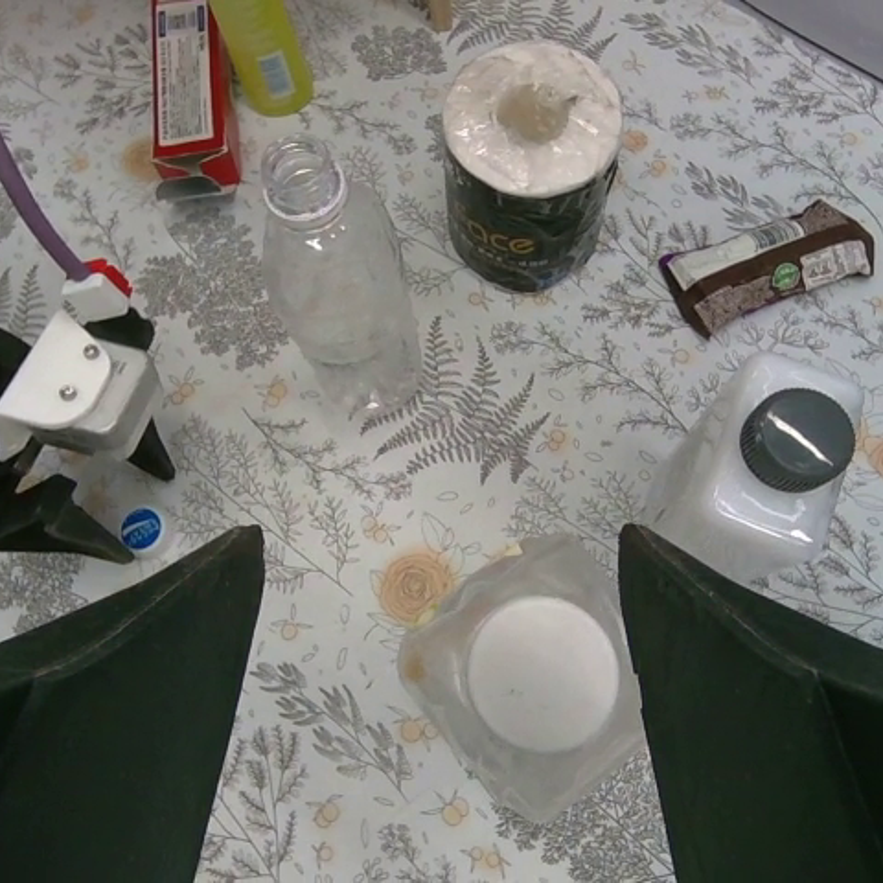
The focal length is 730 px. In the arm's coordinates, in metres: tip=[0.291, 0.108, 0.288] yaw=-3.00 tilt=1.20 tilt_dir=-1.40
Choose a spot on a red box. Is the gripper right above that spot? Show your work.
Red box: pixel (197, 138)
Going straight down, the gripper lands at: (459, 596)
Gap right in the image ~ -0.180 m
Gap up in the image ~ 0.315 m
Image right, in the arm's axes = (cos(yaw), sin(yaw)) = (cos(-3.00), sin(-3.00)) = (-0.990, -0.141)
Image up, in the arm's axes = (-sin(yaw), cos(yaw)) = (0.141, -0.990)
Move = gap right * image right + gap up * image up = -0.180 * (-0.990, -0.141) + 0.315 * (0.141, -0.990) = (0.223, -0.286) m
New position = tip + move = (0.291, 0.108) + (0.223, -0.286) = (0.514, -0.178) m
Length of the move = sqrt(0.223**2 + (-0.286)**2) = 0.363 m
Lined up (within 0.02 m)? 0.363 >= 0.02, so no
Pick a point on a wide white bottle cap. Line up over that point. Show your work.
Wide white bottle cap: pixel (541, 670)
Going straight down, the gripper lands at: (459, 596)
Gap right in the image ~ 0.023 m
Gap up in the image ~ -0.024 m
Image right, in the arm's axes = (cos(yaw), sin(yaw)) = (cos(-3.00), sin(-3.00)) = (-0.990, -0.141)
Image up, in the arm's axes = (-sin(yaw), cos(yaw)) = (0.141, -0.990)
Move = gap right * image right + gap up * image up = 0.023 * (-0.990, -0.141) + (-0.024) * (0.141, -0.990) = (-0.026, 0.021) m
New position = tip + move = (0.291, 0.108) + (-0.026, 0.021) = (0.265, 0.129) m
Length of the move = sqrt((-0.026)**2 + 0.021**2) = 0.033 m
Lined up to begin with (within 0.02 m)? 0.033 >= 0.02, so no
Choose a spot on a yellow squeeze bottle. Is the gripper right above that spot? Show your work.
Yellow squeeze bottle: pixel (258, 35)
Going straight down, the gripper lands at: (459, 596)
Gap right in the image ~ -0.135 m
Gap up in the image ~ 0.367 m
Image right, in the arm's axes = (cos(yaw), sin(yaw)) = (cos(-3.00), sin(-3.00)) = (-0.990, -0.141)
Image up, in the arm's axes = (-sin(yaw), cos(yaw)) = (0.141, -0.990)
Move = gap right * image right + gap up * image up = -0.135 * (-0.990, -0.141) + 0.367 * (0.141, -0.990) = (0.185, -0.344) m
New position = tip + move = (0.291, 0.108) + (0.185, -0.344) = (0.476, -0.236) m
Length of the move = sqrt(0.185**2 + (-0.344)**2) = 0.391 m
Lined up (within 0.02 m)? 0.391 >= 0.02, so no
